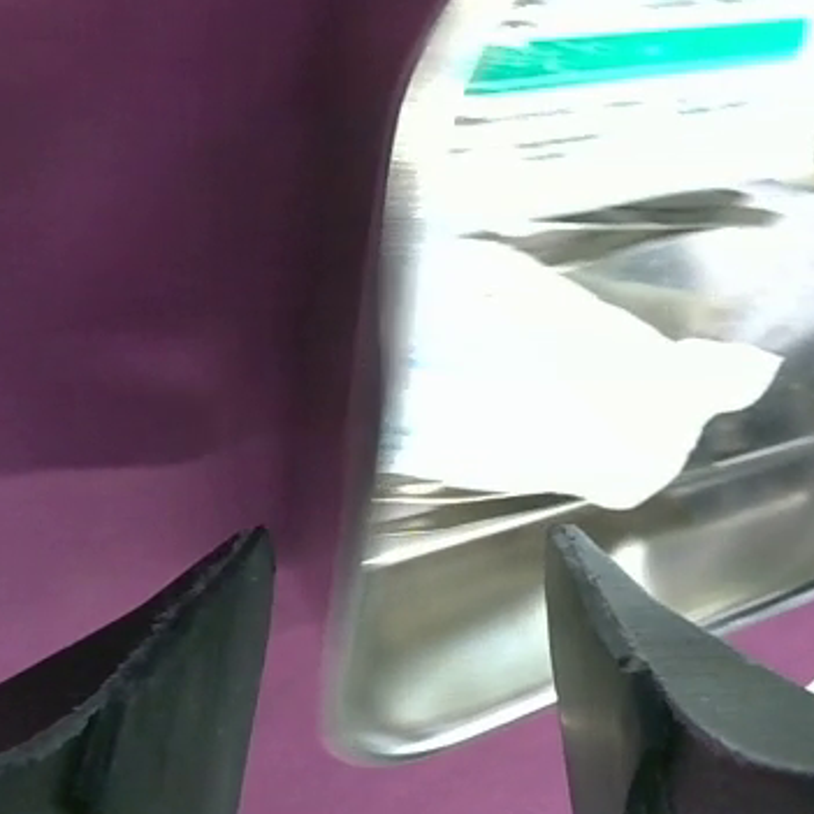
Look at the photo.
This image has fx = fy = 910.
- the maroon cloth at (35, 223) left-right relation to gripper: left
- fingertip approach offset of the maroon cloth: 2.0cm
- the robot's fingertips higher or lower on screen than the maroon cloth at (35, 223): lower
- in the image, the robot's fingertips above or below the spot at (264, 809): above
